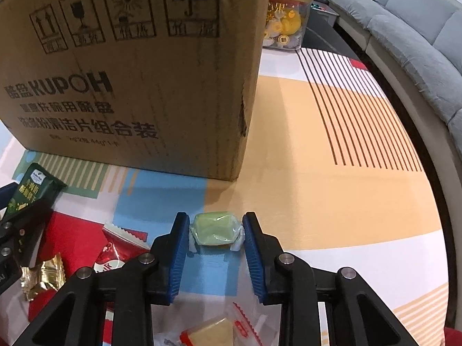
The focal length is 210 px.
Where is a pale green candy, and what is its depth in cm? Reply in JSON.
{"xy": [215, 227], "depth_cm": 11.6}
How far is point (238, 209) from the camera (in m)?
0.14
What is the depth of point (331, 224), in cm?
13.2
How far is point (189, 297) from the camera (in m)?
0.11
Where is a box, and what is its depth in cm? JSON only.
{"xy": [123, 53], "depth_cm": 6.8}
